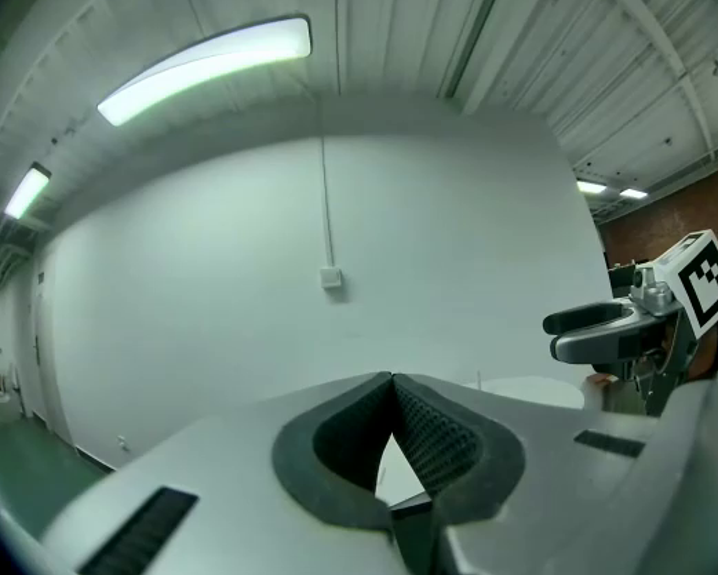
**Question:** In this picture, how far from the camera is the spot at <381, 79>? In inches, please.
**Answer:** 39 in

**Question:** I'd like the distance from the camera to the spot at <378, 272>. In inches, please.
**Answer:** 37 in

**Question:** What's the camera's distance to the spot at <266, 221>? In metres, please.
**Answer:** 0.99 m

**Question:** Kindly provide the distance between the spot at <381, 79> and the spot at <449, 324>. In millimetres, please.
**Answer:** 1582 mm

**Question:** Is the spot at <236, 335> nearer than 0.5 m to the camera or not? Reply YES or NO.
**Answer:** NO

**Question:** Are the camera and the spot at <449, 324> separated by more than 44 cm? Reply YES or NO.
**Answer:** YES

